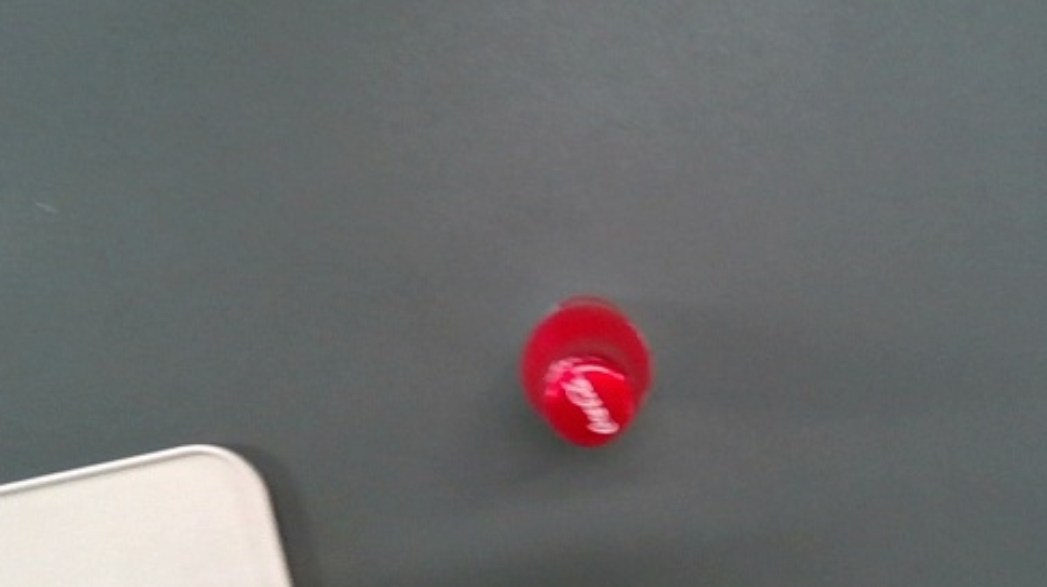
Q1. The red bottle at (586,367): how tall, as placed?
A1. 18.2 cm

